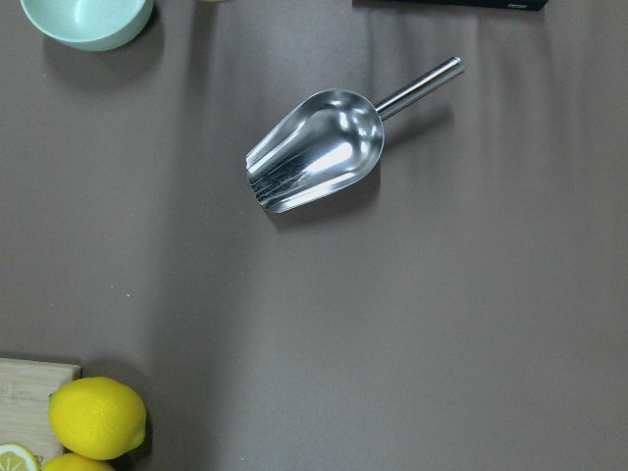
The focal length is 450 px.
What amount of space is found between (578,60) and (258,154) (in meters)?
0.360

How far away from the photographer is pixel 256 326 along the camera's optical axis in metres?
0.458

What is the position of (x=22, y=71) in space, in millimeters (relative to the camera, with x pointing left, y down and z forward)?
(325, -181, 500)

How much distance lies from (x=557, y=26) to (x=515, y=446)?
44.3 centimetres

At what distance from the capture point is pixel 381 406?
446mm

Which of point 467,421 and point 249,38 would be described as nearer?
point 467,421

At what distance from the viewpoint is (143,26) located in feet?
1.608

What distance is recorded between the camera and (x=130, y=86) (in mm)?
495

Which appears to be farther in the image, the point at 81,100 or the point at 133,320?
the point at 81,100

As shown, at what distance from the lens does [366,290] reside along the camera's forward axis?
461mm

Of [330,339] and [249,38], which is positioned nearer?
[330,339]

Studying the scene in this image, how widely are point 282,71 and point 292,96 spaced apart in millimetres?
32

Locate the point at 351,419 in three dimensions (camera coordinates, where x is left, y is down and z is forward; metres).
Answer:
(-0.036, 0.182, 0.445)

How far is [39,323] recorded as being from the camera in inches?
18.21

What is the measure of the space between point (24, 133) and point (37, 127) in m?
0.016

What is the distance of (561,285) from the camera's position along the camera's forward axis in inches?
18.04

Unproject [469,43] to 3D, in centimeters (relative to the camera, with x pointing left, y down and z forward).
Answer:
(-16.8, -20.8, 49.5)

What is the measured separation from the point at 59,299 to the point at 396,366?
350 millimetres

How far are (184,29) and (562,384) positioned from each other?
1.779 feet

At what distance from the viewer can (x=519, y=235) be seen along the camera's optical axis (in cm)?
46.6

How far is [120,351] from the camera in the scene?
45.7 centimetres
